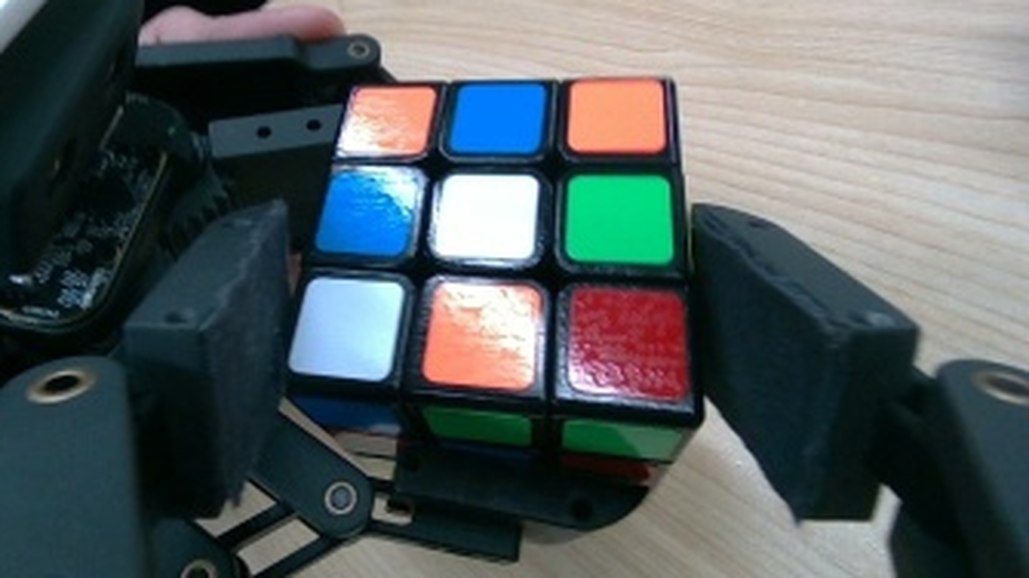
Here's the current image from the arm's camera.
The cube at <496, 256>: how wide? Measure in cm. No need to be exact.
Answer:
5 cm
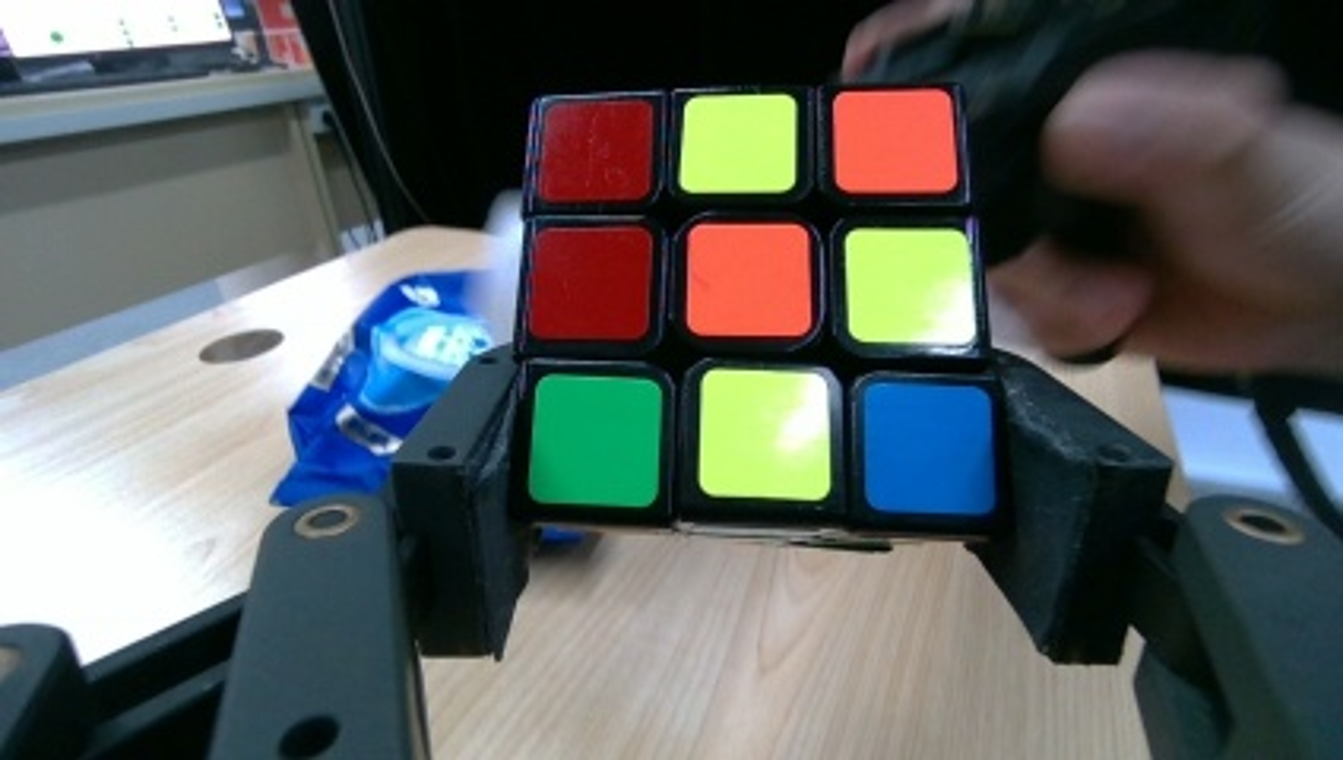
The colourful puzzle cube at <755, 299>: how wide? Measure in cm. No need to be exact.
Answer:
6 cm
